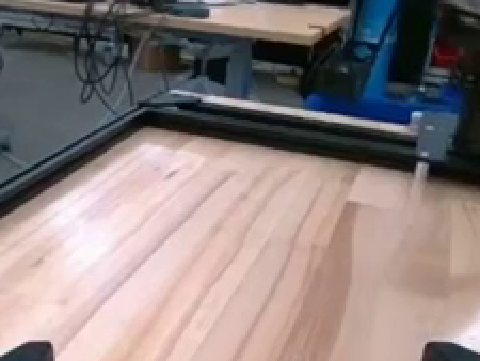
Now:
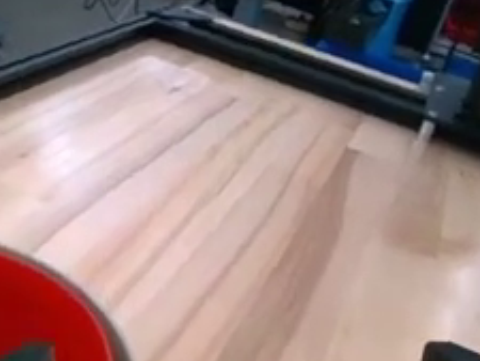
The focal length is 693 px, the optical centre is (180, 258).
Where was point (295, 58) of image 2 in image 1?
[285, 123]
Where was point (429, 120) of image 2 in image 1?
[423, 161]
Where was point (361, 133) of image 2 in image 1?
[359, 185]
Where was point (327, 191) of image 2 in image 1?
[332, 248]
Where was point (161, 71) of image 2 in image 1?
[157, 157]
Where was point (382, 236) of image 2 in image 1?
[392, 284]
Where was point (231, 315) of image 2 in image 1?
out of view
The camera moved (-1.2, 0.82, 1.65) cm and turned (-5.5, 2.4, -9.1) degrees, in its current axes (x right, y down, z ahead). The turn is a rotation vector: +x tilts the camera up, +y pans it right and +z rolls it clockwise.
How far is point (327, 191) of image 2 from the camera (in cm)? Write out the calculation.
Same point in image 1: (332, 248)
Lens distortion: small
With the camera's turn undone = (332, 248) rotated by (5.5, -2.4, 9.1) degrees = (307, 204)
Shift in x = 307 - 327 = -20 px
Pixels from centre = 307 - 180 = 127 px
Depth = (focal length * move right - pixels from centre * move ahead) / shift = (693 * (-1.2) - 127 * 1.65) / (-20) = (-831.6 - 209.55) / (-20) = -1041.15 / (-20) = 52.1 cm
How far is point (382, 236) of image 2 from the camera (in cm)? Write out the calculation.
Same point in image 1: (392, 284)
Lens distortion: small
With the camera's turn undone = (392, 284) rotated by (5.5, -2.4, 9.1) degrees = (359, 248)
Shift in x = 359 - 382 = -23 px
Pixels from centre = 359 - 180 = 179 px
Depth = (focal length * move right - pixels from centre * move ahead) / shift = (693 * (-1.2) - 179 * 1.65) / (-23) = (-831.6 - 295.35) / (-23) = -1126.95 / (-23) = 49.0 cm
